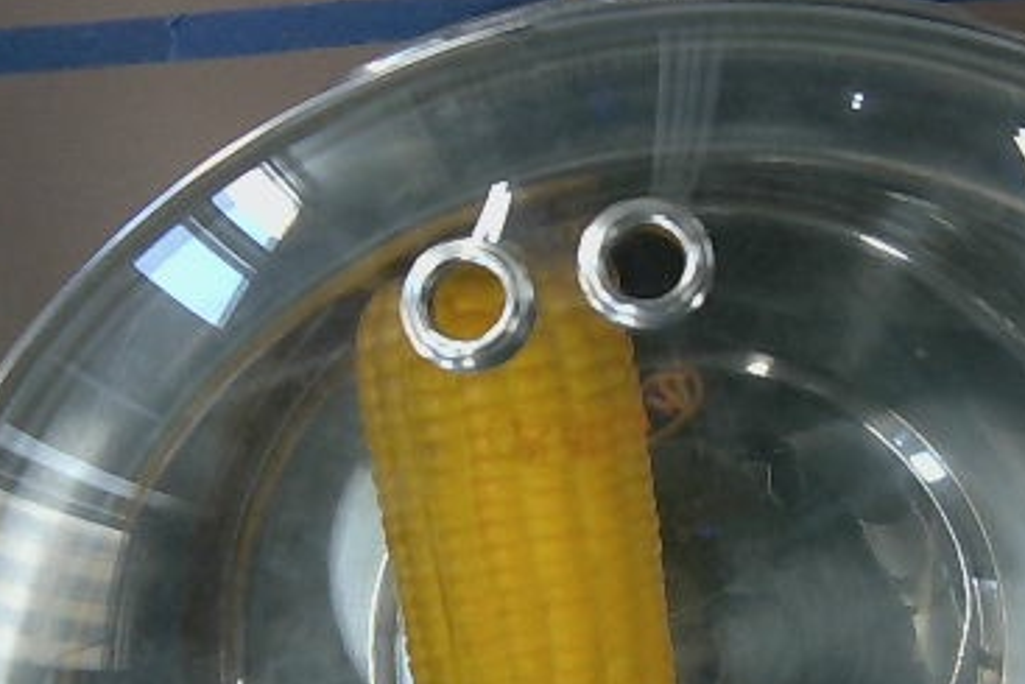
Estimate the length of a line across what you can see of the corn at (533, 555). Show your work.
True span ≈ 4.6 cm
Endpoints: (397, 582), (658, 531)
Span in pixels = √((658 - 397)² + (582 - 531)²) = 266 px
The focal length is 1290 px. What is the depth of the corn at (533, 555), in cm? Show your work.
Distance from the camera = focal length · true span / span in pixels = 1290 · 4.6 / 266 = 22.3 cm
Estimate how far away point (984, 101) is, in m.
0.178
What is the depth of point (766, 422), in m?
0.275
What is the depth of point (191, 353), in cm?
17.5
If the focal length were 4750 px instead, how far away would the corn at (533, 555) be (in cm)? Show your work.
Distance from the camera = focal length · true span / span in pixels = 4750 · 4.6 / 266 = 82.1 cm
